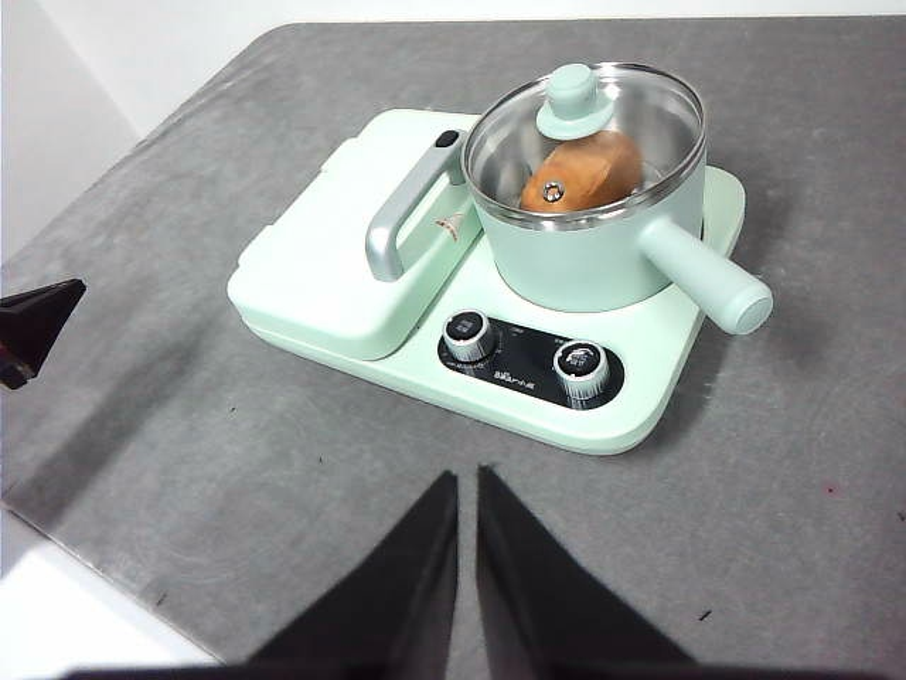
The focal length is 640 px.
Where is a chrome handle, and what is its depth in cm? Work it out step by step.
Location: (442, 156)
Opposite edges: (371, 270), (462, 133)
Span in pixels = √((462 - 371)² + (270 - 133)²) = 164 px
Physical span ≈ 12.8 cm
Depth = focal length · physical span / span in pixels = 640 · 12.8 / 164 = 50.0 cm
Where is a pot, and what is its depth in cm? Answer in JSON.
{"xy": [602, 258], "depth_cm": 39.4}
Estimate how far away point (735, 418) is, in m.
0.423
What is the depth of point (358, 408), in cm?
51.3
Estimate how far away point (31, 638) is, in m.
0.464
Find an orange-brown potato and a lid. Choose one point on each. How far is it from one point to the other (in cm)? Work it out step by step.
Orange-brown potato: at (596, 169), depth ≈ 40.5 cm
Lid: at (637, 99), depth ≈ 43.1 cm
Gap in the image plane ≈ 6.2 cm
Depth gap = 43.1 - 40.5 = 2.6 cm
Total distance = √(gap in the image plane² + depth gap²) = √(6.2² + 2.6²) = 6.7 cm
